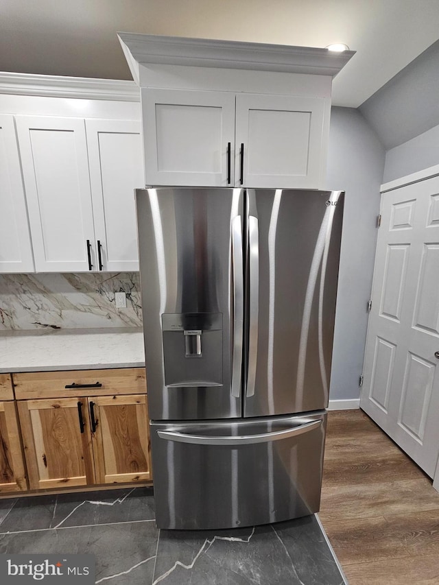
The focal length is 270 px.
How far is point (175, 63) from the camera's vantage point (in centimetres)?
120

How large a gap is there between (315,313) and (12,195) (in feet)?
6.17

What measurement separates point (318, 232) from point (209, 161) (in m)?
0.62

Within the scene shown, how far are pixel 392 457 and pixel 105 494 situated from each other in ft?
7.01

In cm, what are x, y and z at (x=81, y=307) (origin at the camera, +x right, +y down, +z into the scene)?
(-106, 12, 205)

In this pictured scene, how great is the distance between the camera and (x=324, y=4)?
1.30 meters

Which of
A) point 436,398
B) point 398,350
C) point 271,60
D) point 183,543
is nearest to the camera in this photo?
point 271,60

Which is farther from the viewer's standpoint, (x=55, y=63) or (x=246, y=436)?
(x=55, y=63)

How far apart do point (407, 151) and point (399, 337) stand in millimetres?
1455

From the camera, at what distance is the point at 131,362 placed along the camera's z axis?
1547mm

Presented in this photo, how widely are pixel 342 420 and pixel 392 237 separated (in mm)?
1712

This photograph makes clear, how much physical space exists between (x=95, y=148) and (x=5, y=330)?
59.0 inches

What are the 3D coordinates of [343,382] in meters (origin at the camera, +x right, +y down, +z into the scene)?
(1.22, 0.88, 2.62)

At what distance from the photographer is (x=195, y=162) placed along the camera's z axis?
1274mm

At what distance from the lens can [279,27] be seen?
145cm

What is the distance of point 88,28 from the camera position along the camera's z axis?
1.49m

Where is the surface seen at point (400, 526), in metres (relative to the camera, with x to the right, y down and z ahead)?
(1.07, 1.38, 1.58)

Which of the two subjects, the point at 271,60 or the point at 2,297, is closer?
the point at 271,60

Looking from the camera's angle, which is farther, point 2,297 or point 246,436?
point 2,297

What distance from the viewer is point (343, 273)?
2426mm

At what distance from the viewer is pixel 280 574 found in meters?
1.33

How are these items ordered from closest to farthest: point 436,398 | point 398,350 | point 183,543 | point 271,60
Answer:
point 271,60, point 183,543, point 436,398, point 398,350

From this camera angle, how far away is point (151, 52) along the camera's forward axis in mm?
1160
